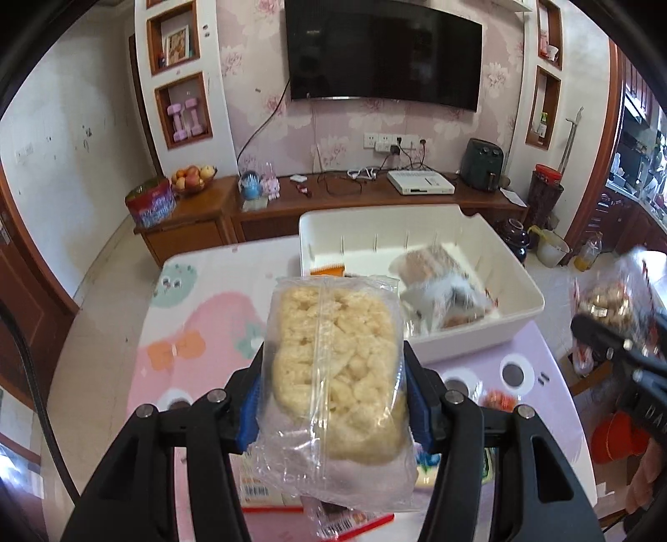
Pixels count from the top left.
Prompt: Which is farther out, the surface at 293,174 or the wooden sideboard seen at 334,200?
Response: the surface at 293,174

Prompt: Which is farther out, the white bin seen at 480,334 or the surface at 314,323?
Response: the white bin seen at 480,334

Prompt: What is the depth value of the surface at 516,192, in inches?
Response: ~58.1 in

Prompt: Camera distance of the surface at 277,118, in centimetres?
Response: ~116.7 cm

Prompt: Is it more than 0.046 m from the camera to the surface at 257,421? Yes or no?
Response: yes

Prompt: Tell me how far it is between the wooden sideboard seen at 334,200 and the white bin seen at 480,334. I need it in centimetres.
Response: ~105.6 cm

